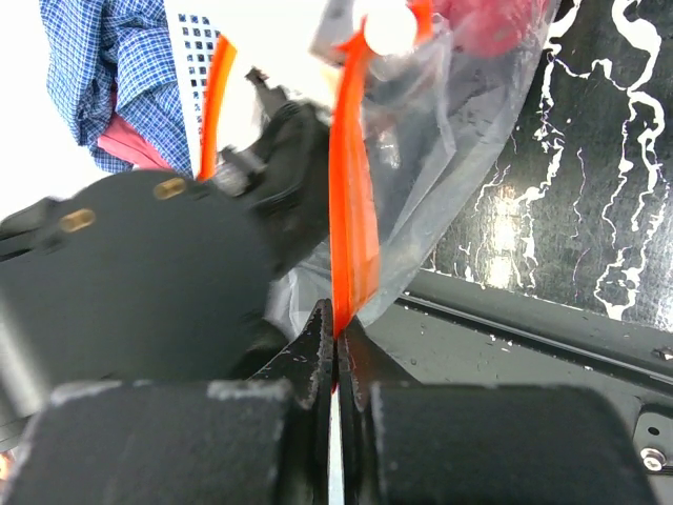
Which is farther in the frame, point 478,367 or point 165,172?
point 478,367

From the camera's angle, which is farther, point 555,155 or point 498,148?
point 498,148

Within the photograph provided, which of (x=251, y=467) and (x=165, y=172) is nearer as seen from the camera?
(x=251, y=467)

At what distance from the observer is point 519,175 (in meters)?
0.289

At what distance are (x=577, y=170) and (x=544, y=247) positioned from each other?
58mm

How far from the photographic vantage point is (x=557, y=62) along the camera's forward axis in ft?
0.826

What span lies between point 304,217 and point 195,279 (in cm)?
8.5

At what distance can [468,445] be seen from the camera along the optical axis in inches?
1.18

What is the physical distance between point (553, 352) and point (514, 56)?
21.6 centimetres

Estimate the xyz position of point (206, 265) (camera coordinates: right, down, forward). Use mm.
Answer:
(-32, 2, 100)

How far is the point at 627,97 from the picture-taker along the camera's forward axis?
0.235m

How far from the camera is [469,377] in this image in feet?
1.220

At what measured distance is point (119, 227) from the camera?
95 mm

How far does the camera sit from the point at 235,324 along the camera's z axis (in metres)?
0.101

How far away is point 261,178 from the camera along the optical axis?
0.571 feet

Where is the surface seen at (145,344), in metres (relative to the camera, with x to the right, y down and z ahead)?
(-0.045, 0.020, 0.095)

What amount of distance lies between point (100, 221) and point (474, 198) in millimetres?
276
